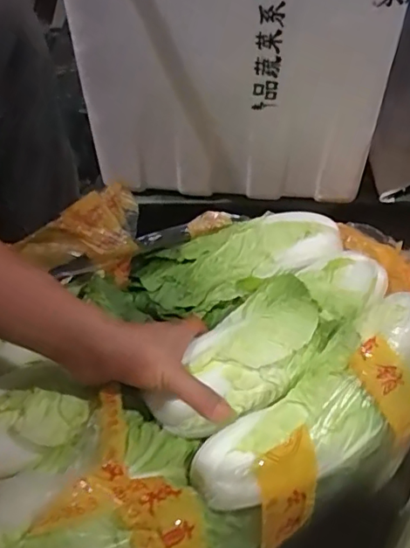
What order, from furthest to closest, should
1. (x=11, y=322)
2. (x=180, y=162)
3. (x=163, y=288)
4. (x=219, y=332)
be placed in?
(x=180, y=162), (x=163, y=288), (x=219, y=332), (x=11, y=322)

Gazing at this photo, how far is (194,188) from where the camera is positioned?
2.616 ft

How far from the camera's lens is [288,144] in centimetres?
71.6

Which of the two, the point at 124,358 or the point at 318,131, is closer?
the point at 124,358

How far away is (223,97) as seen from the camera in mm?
665

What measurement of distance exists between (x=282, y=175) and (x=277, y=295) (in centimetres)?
25.2

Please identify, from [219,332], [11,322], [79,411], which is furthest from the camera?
[219,332]

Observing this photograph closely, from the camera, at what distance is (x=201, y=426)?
49.6 centimetres

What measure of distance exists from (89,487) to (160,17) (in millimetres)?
482

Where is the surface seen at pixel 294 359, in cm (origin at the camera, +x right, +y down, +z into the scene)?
(8.8, 8.3, 52.2)

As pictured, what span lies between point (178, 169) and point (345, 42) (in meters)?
0.29

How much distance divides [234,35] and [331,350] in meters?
0.37

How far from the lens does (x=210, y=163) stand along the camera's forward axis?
751 mm

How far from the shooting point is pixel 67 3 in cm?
59.1

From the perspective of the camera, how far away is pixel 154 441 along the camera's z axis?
47.8 cm

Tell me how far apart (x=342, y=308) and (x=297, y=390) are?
131 mm

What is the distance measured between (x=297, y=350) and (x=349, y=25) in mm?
363

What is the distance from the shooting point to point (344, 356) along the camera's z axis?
514 mm

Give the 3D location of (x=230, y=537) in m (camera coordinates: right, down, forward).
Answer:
(0.023, 0.219, 0.466)

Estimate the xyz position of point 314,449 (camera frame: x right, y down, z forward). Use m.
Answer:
(0.096, 0.153, 0.473)

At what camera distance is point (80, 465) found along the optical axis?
43.6 centimetres

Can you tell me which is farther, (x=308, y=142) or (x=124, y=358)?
(x=308, y=142)
